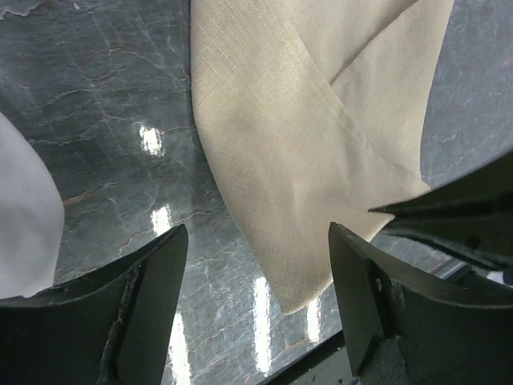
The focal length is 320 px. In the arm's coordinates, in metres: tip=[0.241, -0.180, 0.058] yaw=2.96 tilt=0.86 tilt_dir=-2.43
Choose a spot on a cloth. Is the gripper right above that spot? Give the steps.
Cloth: pixel (30, 204)
Spot straight below the gripper: (208, 207)
Offset right in the image ≈ -0.085 m
Offset up in the image ≈ 0.024 m
Image right, in the arm's axes = (cos(yaw), sin(yaw)) = (cos(2.96), sin(2.96)) = (-0.984, 0.181)
Image up, in the arm's axes = (-sin(yaw), cos(yaw)) = (-0.181, -0.984)
Move = offset right × image right + offset up × image up = -0.085 × (-0.984, 0.181) + 0.024 × (-0.181, -0.984) = (0.079, -0.039) m
Goal = tip + move = (0.241, -0.180) + (0.079, -0.039) = (0.320, -0.219) m
Distance to move = √(0.079² + (-0.039)²) = 0.088 m
Lined up (within 0.02 m)? 0.088 ≥ 0.02, so no
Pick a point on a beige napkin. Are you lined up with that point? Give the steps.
Beige napkin: pixel (310, 88)
Spot straight below the gripper: (208, 207)
Offset right in the image ≈ 0.074 m
Offset up in the image ≈ 0.071 m
Image right, in the arm's axes = (cos(yaw), sin(yaw)) = (cos(2.96), sin(2.96)) = (-0.984, 0.181)
Image up, in the arm's axes = (-sin(yaw), cos(yaw)) = (-0.181, -0.984)
Move = offset right × image right + offset up × image up = 0.074 × (-0.984, 0.181) + 0.071 × (-0.181, -0.984) = (-0.086, -0.056) m
Goal = tip + move = (0.241, -0.180) + (-0.086, -0.056) = (0.155, -0.236) m
Distance to move = √((-0.086)² + (-0.056)²) = 0.103 m
Lined up (within 0.02 m)? 0.103 ≥ 0.02, so no
